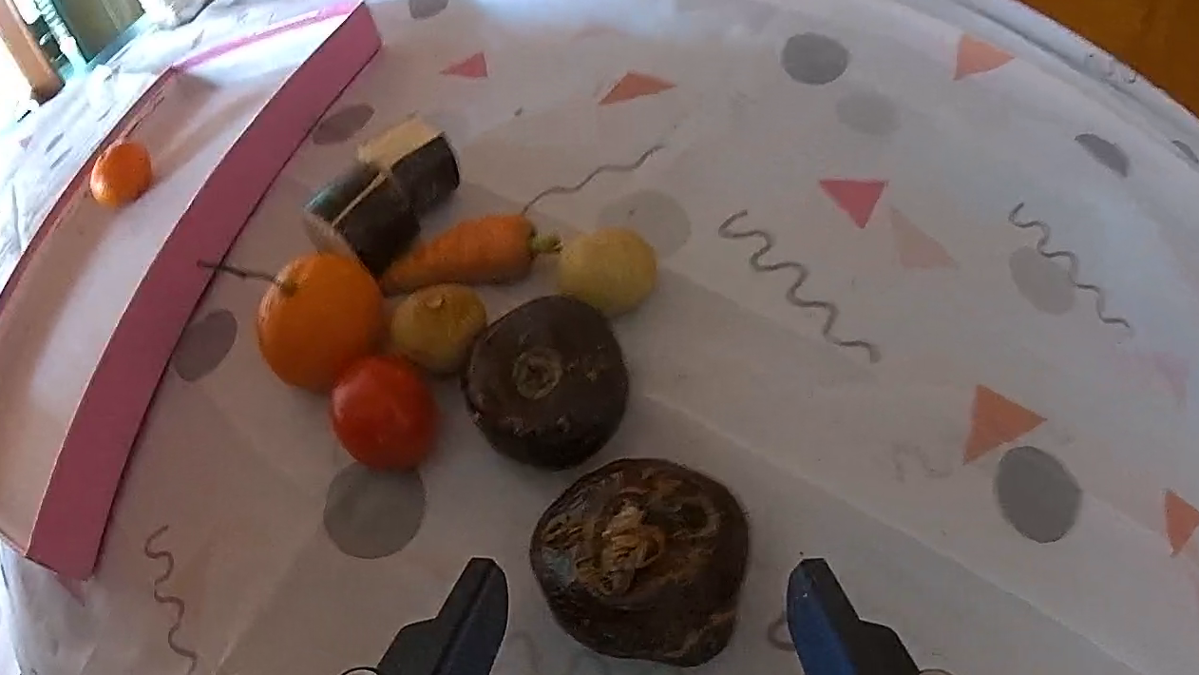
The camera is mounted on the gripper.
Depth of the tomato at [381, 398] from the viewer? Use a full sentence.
The z-distance from the camera to the tomato at [381, 398] is 13.7 centimeters.
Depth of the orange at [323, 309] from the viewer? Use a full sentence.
The z-distance from the camera to the orange at [323, 309] is 14.1 centimeters.
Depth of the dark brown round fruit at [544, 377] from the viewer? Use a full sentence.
The z-distance from the camera to the dark brown round fruit at [544, 377] is 14.1 centimeters.
